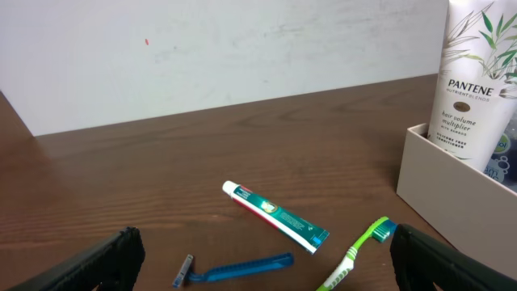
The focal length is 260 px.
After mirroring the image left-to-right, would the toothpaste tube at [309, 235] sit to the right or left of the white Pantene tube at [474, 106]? right
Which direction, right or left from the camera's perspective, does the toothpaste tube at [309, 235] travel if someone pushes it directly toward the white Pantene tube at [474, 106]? right
